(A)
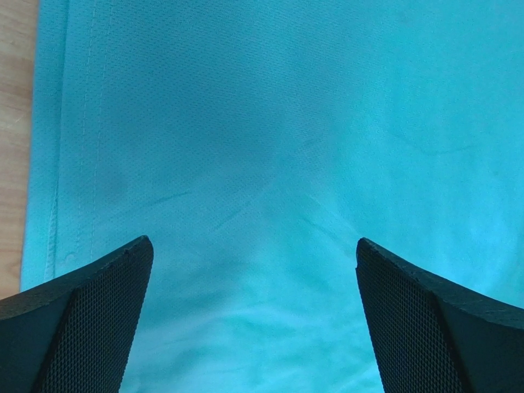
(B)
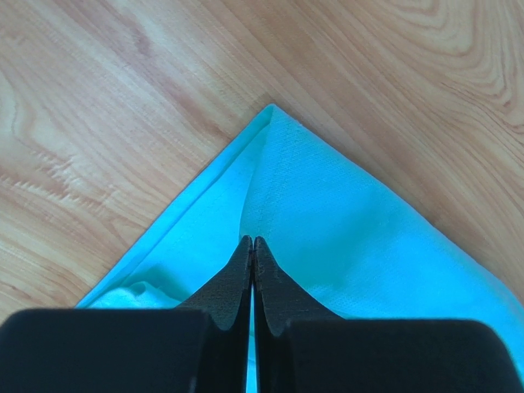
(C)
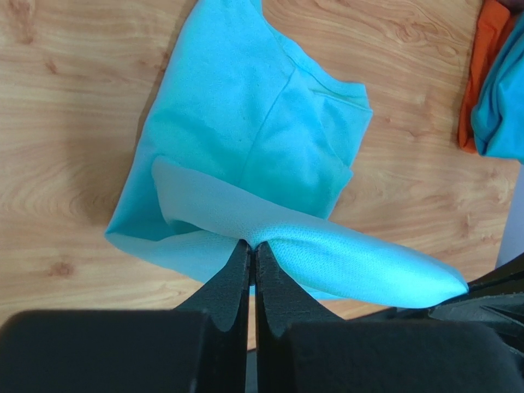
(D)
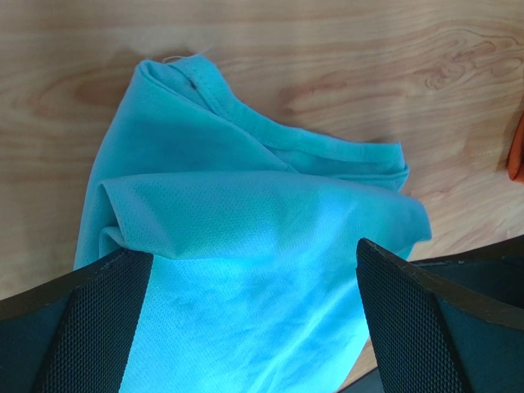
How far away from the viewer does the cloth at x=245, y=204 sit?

15.3 centimetres

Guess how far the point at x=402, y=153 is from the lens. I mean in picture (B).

21.9 centimetres

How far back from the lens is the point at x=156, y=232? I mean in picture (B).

21.8 centimetres

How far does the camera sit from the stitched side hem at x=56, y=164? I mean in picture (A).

15.0 centimetres

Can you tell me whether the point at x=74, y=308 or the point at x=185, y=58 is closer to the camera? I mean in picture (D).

the point at x=74, y=308

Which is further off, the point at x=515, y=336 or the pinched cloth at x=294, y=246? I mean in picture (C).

the point at x=515, y=336

